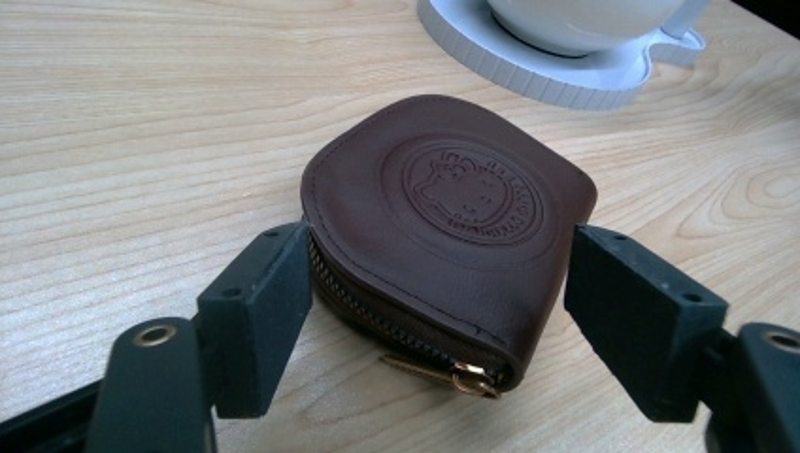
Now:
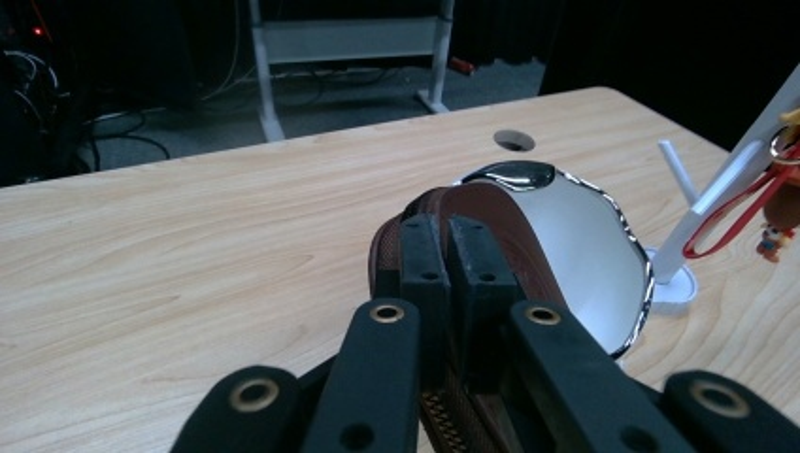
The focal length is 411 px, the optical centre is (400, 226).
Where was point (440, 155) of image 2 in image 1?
out of view
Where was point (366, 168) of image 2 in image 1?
out of view
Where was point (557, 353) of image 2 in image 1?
on the gripper
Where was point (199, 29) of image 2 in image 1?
out of view
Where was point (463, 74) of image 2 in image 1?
out of view
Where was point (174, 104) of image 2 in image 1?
out of view
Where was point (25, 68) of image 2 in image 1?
out of view
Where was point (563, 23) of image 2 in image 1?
out of view
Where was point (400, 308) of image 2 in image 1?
on the gripper
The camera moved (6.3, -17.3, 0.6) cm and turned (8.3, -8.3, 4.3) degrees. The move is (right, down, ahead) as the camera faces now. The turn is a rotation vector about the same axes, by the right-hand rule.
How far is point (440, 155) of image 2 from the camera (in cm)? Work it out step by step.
In image 1: out of view, so can't triangulate
Depth by eye: about 45.0 cm
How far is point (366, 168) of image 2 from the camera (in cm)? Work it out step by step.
In image 1: out of view, so can't triangulate
Depth by eye: about 42.1 cm
